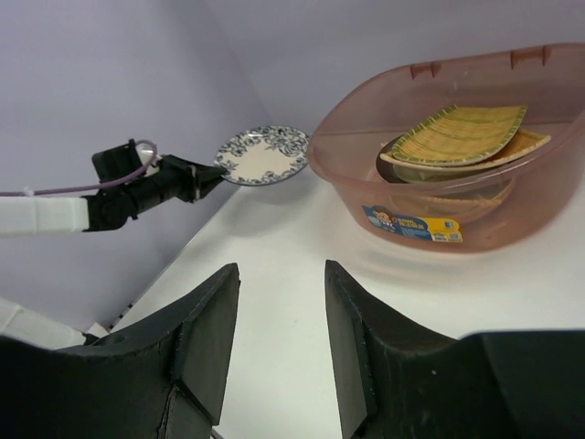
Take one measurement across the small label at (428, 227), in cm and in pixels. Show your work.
Actual span: about 13.7 cm
Edge pixels: (368, 216), (461, 234)
Span in the image = sqrt((461 - 368)^2 + (234 - 216)^2) = 95 px
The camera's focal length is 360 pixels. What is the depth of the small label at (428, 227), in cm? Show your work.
Depth = focal length * actual span / span in the image = 360 * 13.7 / 95 = 51.9 cm
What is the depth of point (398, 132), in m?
0.760
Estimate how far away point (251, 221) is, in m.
0.835
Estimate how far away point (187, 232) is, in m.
0.971
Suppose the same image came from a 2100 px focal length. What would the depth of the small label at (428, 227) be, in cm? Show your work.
Depth = focal length * actual span / span in the image = 2100 * 13.7 / 95 = 302.8 cm
